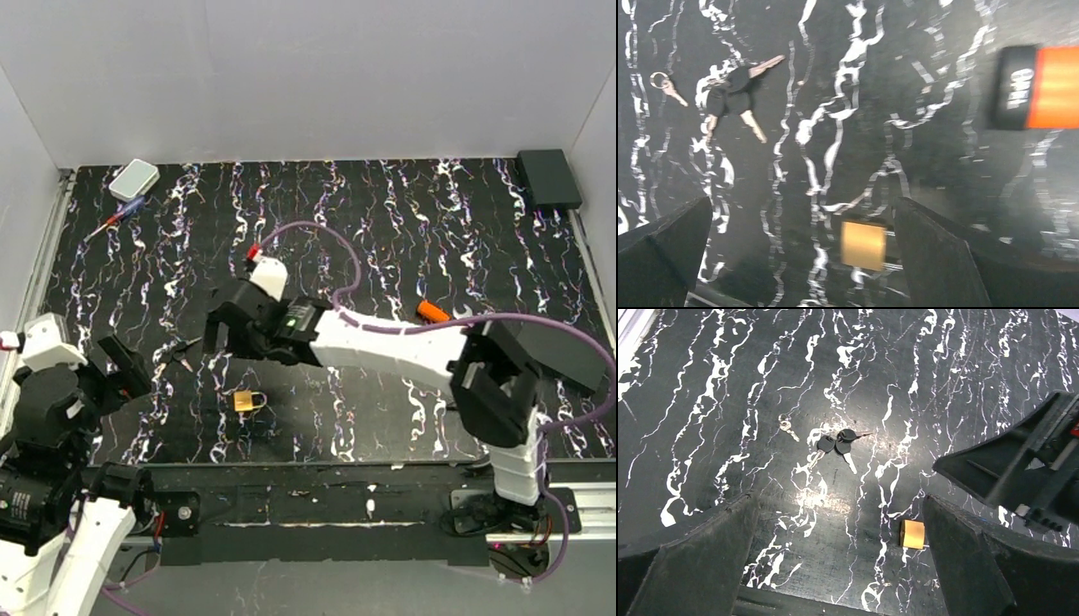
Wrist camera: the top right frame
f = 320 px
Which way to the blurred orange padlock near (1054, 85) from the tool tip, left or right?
right
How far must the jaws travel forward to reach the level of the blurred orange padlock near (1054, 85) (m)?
0.053 meters
